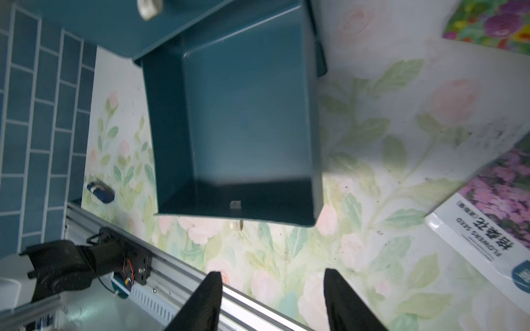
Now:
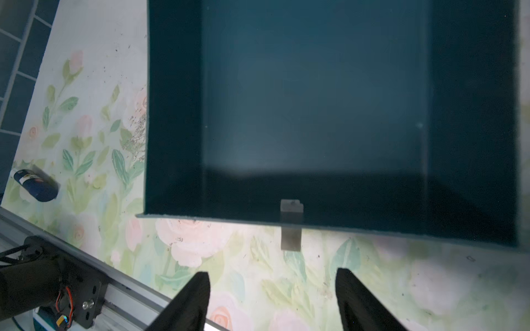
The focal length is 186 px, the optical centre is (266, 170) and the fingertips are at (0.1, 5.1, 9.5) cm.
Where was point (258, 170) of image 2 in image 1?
[228, 180]
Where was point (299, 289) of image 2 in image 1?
[269, 257]
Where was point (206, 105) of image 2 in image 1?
[192, 140]
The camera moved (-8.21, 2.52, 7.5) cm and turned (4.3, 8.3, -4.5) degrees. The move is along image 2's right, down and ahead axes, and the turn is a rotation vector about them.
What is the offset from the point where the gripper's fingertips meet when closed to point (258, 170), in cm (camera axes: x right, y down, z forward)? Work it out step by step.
In image 1: (228, 180)
Lens distortion: small
With the camera's turn undone = (228, 180) rotated by (-4.3, -8.3, 4.5) degrees = (197, 191)
Disparity in x = 197 - 258 = -61 px
Pixels from centre = 197 - 266 = -69 px
Depth = (focal length * move right - pixels from centre * move ahead) / disparity = (186 * (-8.21) - (-69) * 7.5) / (-61) = (-1527.06 - (-517.5)) / (-61) = -1009.56 / (-61) = 16.6 cm
Right of the camera = (x - centre x) * depth / focal length = (258 - 266) * 16.6 / 186 = -0.7 cm
Down from the camera = (y - centre y) * depth / focal length = (170 - 170) * 16.6 / 186 = 0.0 cm
From the fingertips = (right, down, depth) - fingertips = (-0.7, 0.0, 16.6) - (0.1, 5.1, 9.5) = (-0.8, -5.1, 7.1) cm
Between the fingers? no
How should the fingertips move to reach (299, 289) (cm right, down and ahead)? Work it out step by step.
In image 1: (269, 257)
Lens distortion: small
With the camera's turn undone = (269, 257) rotated by (-4.3, -8.3, 4.5) degrees = (234, 275)
Disparity in x = 234 - 299 = -65 px
Pixels from centre = 234 - 266 = -32 px
Depth = (focal length * move right - pixels from centre * move ahead) / disparity = (186 * (-8.21) - (-32) * 7.5) / (-65) = (-1527.06 - (-240)) / (-65) = -1287.06 / (-65) = 19.8 cm
Right of the camera ~ 3.5 cm
Down from the camera ~ 11.8 cm
From the fingertips = (right, down, depth) - fingertips = (3.5, 11.8, 19.8) - (0.1, 5.1, 9.5) = (3.4, 6.7, 10.3) cm
Between the fingers? no
